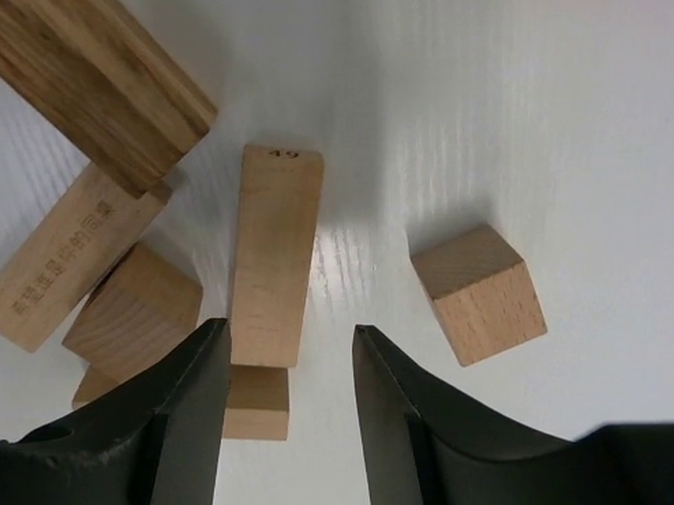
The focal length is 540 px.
**Seen from the camera, would moving rightward make the gripper's sideways miss of the chunky block at (142, 311) worse? Answer in JSON.**
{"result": "yes"}

**If the chunky block at (142, 311) were pushed a little toward the right edge of the frame, would it get farther from the centre? Answer in JSON.**
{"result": "no"}

